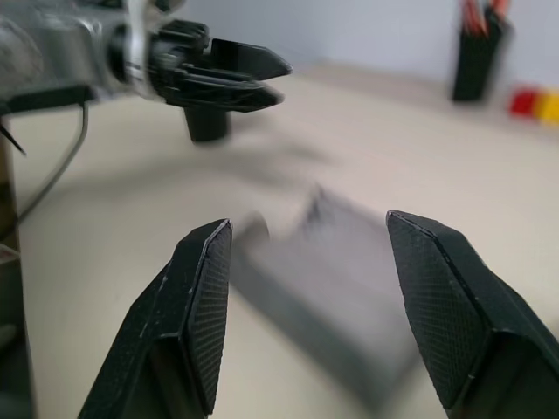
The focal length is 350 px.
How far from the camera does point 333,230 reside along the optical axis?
0.30 meters

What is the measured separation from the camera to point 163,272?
0.07m

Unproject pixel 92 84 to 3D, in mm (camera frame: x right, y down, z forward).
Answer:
(-156, -105, 287)

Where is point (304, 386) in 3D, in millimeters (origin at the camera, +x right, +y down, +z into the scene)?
(16, 102, 195)

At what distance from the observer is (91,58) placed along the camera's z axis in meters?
0.27

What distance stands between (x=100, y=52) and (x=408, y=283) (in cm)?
29.3

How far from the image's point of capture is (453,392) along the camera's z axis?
66 millimetres

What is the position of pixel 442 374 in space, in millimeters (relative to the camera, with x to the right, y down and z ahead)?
(34, 34, 70)

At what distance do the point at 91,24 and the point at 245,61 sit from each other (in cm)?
12.6

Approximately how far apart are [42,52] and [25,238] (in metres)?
0.17

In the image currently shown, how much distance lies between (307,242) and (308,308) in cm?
6.8

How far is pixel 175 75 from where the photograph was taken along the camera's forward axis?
26.2 centimetres

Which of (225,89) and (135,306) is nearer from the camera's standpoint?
(135,306)

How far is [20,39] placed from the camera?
0.27 metres

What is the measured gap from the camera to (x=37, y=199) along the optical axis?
1.263ft

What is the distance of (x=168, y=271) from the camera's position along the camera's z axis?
0.07 m

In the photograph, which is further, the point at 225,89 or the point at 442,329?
the point at 225,89

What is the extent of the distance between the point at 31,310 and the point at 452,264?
29.5 centimetres

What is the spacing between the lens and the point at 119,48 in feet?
0.89

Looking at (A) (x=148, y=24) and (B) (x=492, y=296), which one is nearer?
(B) (x=492, y=296)

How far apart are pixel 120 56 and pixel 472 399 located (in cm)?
31.0
